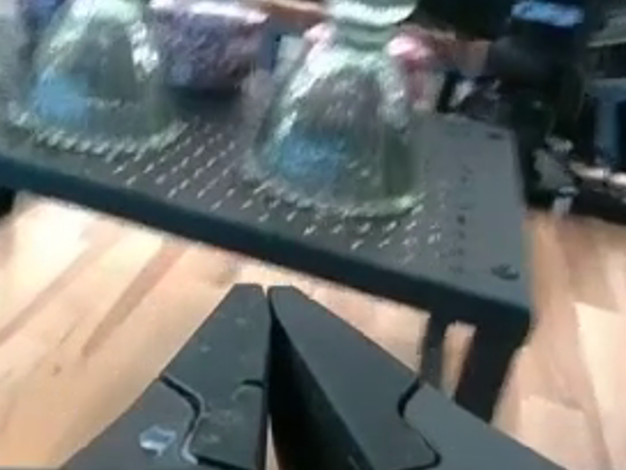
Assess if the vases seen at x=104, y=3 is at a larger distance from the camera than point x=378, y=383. Yep.
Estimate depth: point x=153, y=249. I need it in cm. 50cm.
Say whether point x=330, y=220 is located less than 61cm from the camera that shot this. Yep.
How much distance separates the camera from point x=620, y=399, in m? 0.46m.
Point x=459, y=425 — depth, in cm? 7cm.
